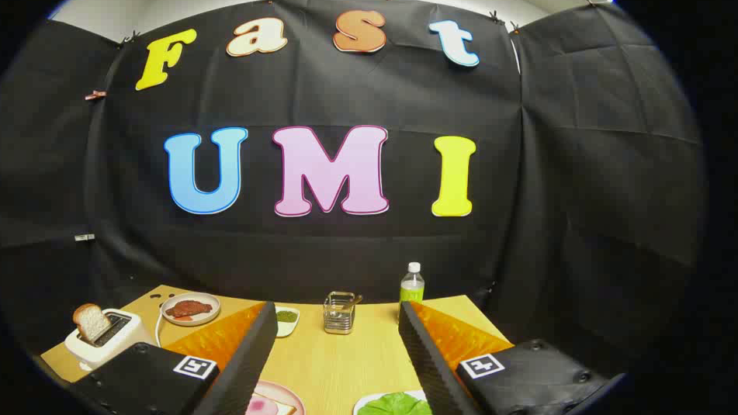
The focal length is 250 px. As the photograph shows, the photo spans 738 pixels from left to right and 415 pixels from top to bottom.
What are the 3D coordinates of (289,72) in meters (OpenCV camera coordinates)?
(-0.260, -0.535, 0.730)

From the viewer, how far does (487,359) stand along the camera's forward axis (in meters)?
0.07

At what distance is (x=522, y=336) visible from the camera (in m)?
0.78

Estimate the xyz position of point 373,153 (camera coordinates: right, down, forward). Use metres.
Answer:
(0.017, -0.200, 0.801)

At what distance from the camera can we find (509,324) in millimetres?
866

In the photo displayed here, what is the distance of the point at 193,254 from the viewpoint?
0.75 metres

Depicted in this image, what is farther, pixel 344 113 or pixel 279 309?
pixel 344 113

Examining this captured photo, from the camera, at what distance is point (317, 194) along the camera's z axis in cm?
79.1

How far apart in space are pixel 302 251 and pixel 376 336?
1.291ft

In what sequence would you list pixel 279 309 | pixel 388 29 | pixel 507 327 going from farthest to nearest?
pixel 507 327 → pixel 388 29 → pixel 279 309

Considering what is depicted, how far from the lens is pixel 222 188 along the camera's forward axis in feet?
2.43

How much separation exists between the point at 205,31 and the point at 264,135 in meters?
0.69

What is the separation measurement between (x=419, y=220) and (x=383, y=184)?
18.9 cm

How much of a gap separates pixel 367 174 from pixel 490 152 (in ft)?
1.58

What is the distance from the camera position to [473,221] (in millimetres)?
892

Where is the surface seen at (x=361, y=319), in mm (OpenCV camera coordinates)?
(-16, 384, 691)

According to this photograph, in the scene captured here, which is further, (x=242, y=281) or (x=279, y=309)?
(x=242, y=281)

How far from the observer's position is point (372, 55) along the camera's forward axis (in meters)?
0.76

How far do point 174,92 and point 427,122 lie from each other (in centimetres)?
96.8

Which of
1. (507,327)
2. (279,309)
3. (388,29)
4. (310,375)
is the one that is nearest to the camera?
(310,375)

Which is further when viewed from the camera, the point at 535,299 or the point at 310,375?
the point at 535,299

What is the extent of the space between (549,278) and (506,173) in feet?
1.62

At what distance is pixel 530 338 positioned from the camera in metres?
0.74
